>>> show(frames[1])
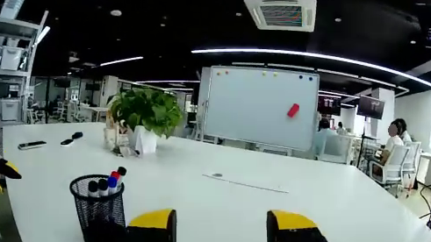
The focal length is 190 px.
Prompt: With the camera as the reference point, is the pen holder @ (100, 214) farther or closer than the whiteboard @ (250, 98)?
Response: closer

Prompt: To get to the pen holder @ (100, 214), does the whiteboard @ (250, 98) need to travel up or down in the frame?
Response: down

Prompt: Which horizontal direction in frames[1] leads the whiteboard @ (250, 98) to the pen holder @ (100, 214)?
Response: left

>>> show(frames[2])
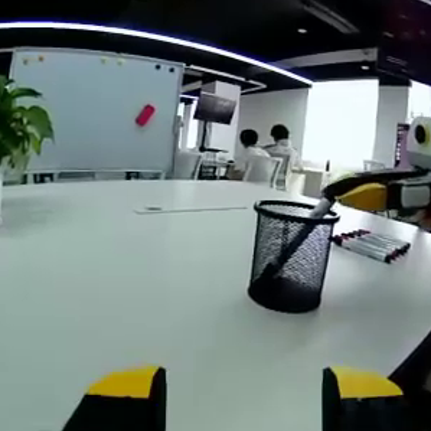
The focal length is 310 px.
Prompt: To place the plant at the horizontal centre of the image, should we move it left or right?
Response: right

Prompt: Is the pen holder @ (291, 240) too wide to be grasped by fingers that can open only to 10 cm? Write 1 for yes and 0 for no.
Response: 0

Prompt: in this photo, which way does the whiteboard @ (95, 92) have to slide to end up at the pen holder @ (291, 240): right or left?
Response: right

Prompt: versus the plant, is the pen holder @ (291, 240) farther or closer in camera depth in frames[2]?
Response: closer

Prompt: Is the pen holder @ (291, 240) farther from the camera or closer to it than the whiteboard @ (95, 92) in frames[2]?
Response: closer

